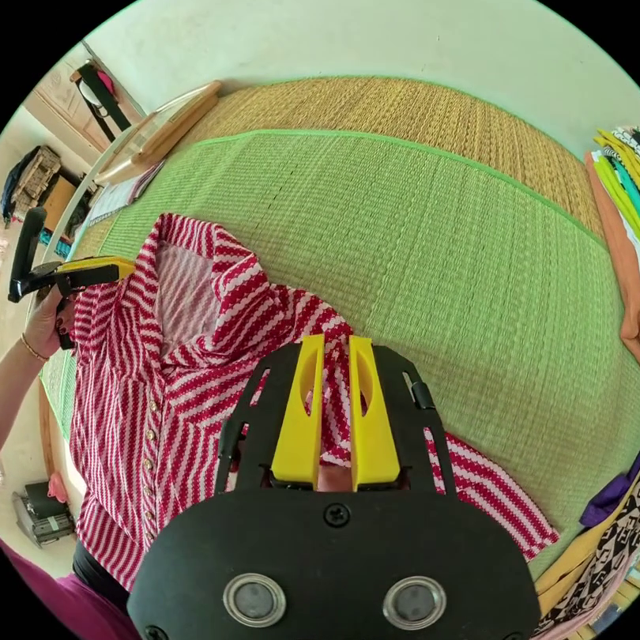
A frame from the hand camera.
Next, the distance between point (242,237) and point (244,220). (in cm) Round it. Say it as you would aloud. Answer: three centimetres
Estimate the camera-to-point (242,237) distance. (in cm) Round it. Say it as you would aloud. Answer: thirty centimetres
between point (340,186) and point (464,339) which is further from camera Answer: point (340,186)
